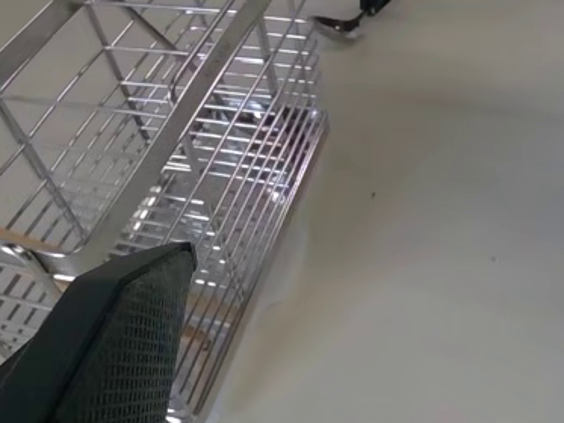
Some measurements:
* **the surface at (474, 256) depth estimate:** 0.31 metres.
* **estimated depth of the surface at (454, 310):** 0.29 metres.
* **the surface at (191, 101) camera range:** 0.22 metres.
* **Euclidean distance the surface at (191, 101) to the surface at (283, 310):** 0.13 metres.
